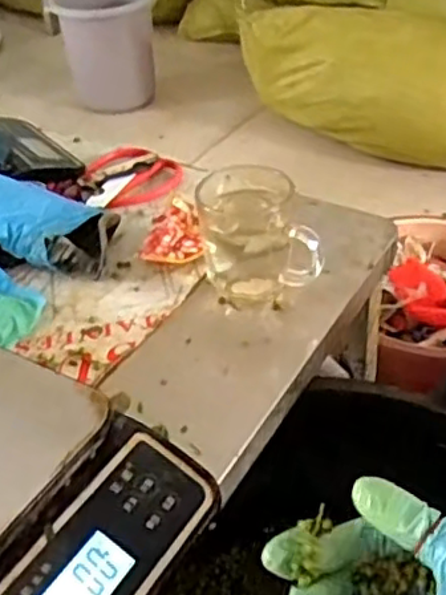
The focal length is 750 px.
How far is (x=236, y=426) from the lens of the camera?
495 millimetres

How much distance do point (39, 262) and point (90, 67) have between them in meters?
1.254

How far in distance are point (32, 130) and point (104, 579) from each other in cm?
54.6

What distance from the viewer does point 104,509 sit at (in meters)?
0.418

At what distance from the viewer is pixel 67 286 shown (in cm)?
61.0

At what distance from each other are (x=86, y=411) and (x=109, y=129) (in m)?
1.417

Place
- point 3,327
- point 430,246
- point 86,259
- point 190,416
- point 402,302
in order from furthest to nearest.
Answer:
point 430,246, point 402,302, point 86,259, point 3,327, point 190,416

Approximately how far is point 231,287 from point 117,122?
1281mm

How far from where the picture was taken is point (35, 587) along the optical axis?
38.7cm

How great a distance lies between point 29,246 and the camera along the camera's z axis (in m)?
0.613

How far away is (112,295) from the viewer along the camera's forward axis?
605mm

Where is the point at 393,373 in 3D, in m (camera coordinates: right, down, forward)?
(0.220, 0.096, 0.962)

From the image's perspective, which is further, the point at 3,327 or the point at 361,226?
the point at 361,226

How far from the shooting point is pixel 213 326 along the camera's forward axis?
0.578 metres

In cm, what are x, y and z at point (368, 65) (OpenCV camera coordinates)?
(30.8, -49.2, 153.2)

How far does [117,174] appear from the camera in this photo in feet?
2.367

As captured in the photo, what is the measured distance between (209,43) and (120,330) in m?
1.684

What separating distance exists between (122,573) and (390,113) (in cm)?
130.2

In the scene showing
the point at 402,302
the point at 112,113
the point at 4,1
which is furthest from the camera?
the point at 4,1

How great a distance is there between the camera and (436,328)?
3.460ft

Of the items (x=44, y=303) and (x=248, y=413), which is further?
(x=44, y=303)

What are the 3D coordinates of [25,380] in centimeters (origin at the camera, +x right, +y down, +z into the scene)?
(-12.0, 4.9, 46.8)

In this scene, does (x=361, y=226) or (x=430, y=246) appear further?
(x=430, y=246)
